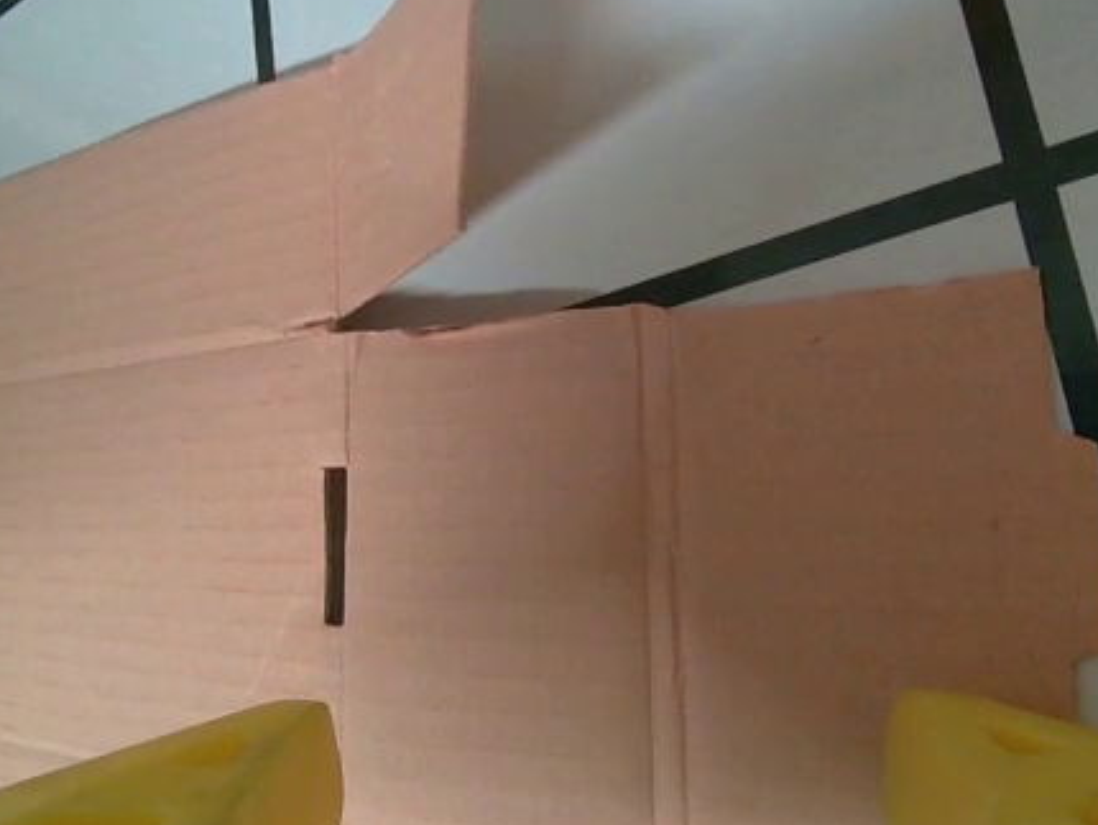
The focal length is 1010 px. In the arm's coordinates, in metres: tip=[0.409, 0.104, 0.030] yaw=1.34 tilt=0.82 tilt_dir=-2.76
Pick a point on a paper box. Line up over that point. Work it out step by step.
Paper box: pixel (609, 573)
Where the gripper would land: (696, 724)
Gap right in the image ≈ -0.010 m
Gap up in the image ≈ 0.015 m
Image right, in the arm's axes = (cos(yaw), sin(yaw)) = (cos(1.34), sin(1.34)) = (0.229, 0.973)
Image up, in the arm's axes = (-sin(yaw), cos(yaw)) = (-0.973, 0.229)
Move = gap right · image right + gap up · image up = -0.010 · (0.229, 0.973) + 0.015 · (-0.973, 0.229) = (-0.017, -0.006) m
New position = tip + move = (0.409, 0.104) + (-0.017, -0.006) = (0.392, 0.098) m
Distance to move = √((-0.017)² + (-0.006)²) = 0.018 m
Already lined up (within 0.02 m)? 0.018 < 0.02, so yes
